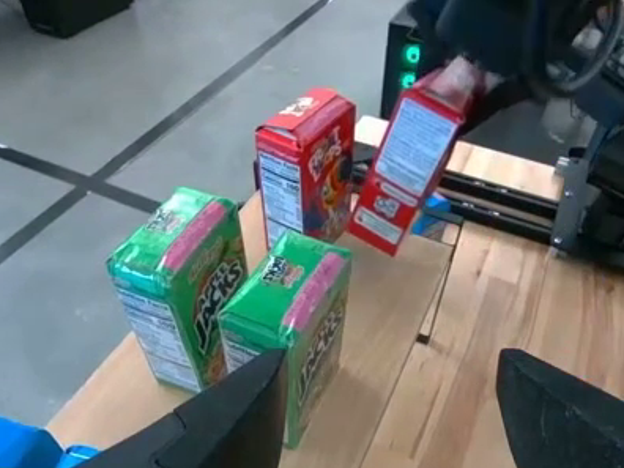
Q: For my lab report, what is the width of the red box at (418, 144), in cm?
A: About 4.3 cm across.
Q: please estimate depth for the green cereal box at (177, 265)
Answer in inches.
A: 10.5 in, roughly.
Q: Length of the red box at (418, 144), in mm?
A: Somewhere around 137 mm.
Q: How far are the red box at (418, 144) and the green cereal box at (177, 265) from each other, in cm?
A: They're about 16.6 cm apart.
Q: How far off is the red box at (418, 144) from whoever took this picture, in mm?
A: Approximately 325 mm.
